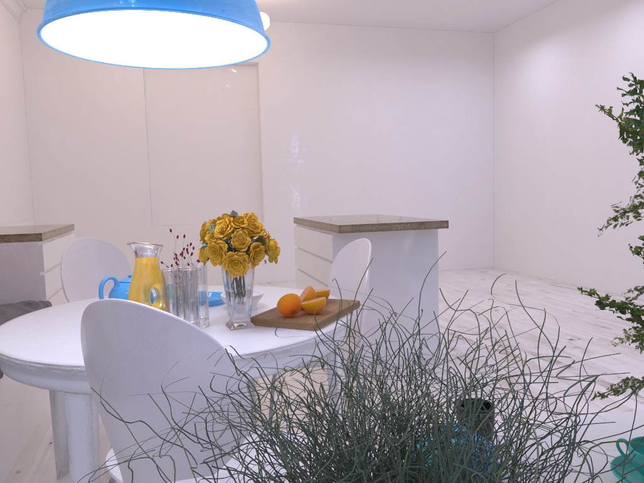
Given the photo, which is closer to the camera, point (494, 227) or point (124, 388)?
point (124, 388)

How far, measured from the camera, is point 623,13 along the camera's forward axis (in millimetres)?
4957

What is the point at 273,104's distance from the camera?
6.28 metres

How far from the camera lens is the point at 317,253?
3.50 meters

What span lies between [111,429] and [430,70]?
20.9 ft

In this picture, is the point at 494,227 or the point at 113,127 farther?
the point at 494,227

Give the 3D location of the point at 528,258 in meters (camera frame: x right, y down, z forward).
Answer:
(2.39, 0.19, 6.46)

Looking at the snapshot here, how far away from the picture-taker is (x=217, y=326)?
66.3 inches

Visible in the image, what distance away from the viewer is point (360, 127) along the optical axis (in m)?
6.57

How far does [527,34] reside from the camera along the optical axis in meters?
6.27

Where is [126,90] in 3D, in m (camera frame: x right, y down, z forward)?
(-2.06, -1.59, 5.87)

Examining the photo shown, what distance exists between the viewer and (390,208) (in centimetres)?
675

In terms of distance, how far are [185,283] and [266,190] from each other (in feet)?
15.8

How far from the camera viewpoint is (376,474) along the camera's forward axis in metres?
0.47

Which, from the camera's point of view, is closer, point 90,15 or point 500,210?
point 90,15

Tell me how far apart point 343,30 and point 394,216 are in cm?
348

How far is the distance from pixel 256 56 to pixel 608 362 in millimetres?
2745

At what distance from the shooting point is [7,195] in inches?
192

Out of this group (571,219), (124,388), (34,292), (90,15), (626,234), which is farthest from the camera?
(571,219)

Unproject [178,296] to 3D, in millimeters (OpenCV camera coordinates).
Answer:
(-416, 160, 1622)

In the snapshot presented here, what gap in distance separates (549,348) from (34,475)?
9.50ft

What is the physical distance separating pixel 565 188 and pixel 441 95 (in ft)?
6.29

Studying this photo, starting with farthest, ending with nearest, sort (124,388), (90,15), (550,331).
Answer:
(550,331), (90,15), (124,388)
